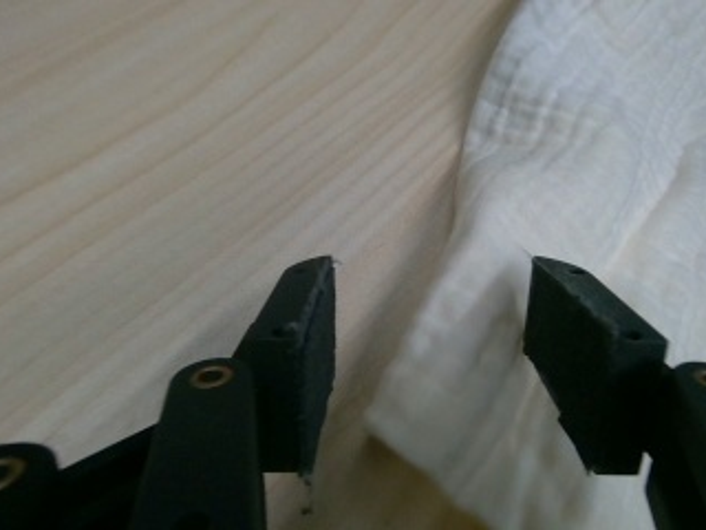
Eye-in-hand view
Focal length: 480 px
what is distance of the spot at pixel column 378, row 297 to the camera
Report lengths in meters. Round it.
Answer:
0.13 meters
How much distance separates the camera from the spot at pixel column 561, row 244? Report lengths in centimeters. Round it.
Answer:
13 centimeters
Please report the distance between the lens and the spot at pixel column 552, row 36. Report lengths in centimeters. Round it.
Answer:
18 centimeters
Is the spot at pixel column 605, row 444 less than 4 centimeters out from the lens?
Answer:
no
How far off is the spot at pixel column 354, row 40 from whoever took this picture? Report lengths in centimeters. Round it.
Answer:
18 centimeters
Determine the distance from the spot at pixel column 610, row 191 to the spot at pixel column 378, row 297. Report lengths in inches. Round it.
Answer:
3 inches
